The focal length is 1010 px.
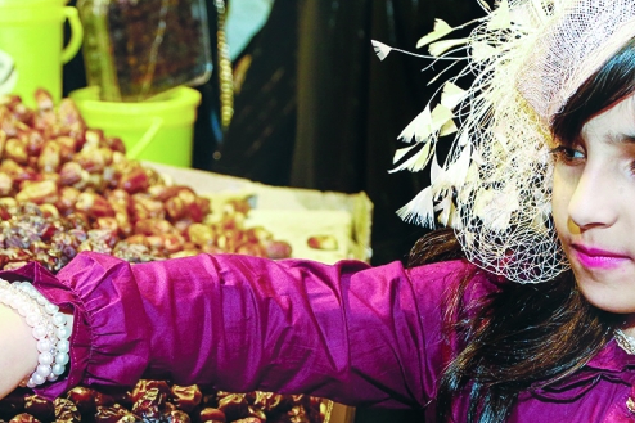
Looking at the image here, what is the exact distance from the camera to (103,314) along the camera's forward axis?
1267 mm

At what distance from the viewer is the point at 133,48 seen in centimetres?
307

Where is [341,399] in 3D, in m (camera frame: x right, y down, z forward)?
(0.03, 0.27, 1.45)

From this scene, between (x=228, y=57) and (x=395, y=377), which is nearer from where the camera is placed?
(x=395, y=377)

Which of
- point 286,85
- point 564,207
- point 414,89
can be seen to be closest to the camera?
point 564,207

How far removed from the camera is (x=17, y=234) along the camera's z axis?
175 cm

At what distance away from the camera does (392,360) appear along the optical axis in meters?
1.42

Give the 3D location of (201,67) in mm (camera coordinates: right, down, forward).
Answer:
(-381, -468, 3337)

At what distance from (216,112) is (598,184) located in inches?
121

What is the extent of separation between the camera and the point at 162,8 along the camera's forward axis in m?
3.20

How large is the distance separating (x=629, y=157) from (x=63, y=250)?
1.04 metres

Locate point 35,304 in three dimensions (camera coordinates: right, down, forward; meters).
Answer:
(-0.35, 0.11, 1.23)

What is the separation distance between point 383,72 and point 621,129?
81.8 inches

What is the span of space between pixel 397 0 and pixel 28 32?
112 cm

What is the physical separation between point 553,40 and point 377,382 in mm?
537

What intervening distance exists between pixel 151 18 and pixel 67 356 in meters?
2.08

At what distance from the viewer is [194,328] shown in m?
1.33

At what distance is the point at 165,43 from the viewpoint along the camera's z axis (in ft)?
10.5

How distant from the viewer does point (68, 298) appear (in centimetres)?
125

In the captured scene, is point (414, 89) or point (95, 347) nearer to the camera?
point (95, 347)

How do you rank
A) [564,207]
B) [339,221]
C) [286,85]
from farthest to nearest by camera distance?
[286,85] → [339,221] → [564,207]

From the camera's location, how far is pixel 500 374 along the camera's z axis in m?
1.30

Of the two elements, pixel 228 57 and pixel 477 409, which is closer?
pixel 477 409
